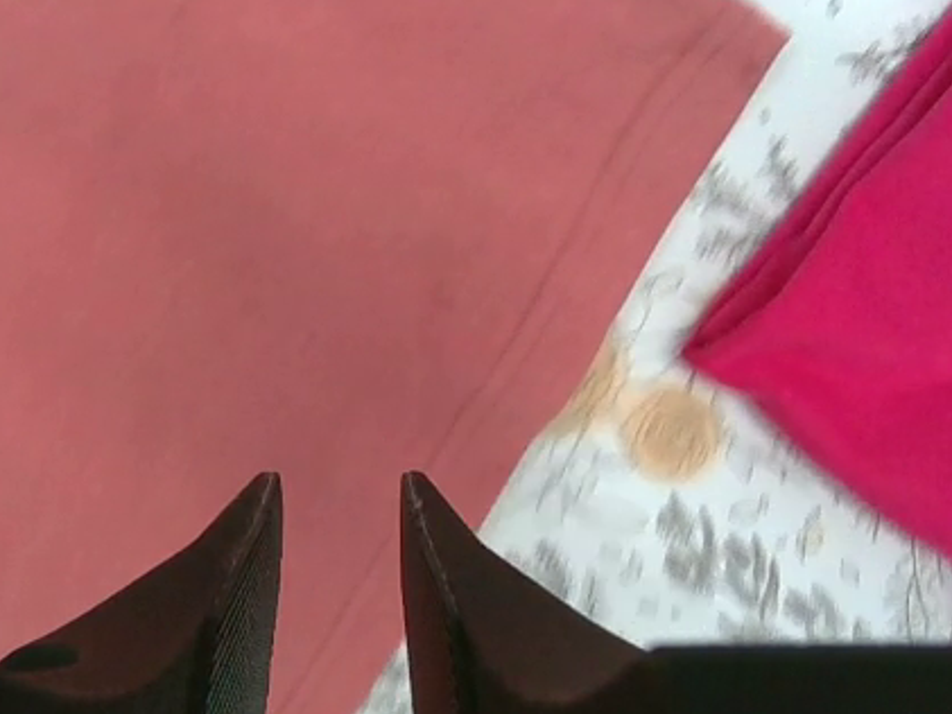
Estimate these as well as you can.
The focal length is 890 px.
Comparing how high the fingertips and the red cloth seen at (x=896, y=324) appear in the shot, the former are lower.
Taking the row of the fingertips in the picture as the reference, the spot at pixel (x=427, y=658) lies below it.
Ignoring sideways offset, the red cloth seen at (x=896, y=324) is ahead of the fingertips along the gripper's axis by 83 millimeters.
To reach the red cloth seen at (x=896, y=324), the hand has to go right.
